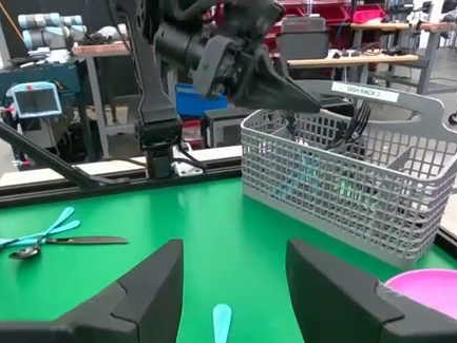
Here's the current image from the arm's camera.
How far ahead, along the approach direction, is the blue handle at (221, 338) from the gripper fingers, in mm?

188 mm more.

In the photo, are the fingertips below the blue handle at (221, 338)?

No.

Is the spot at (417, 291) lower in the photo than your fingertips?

Yes.

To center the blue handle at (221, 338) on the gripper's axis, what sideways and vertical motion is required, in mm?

It's 8 mm to the right and 216 mm down.

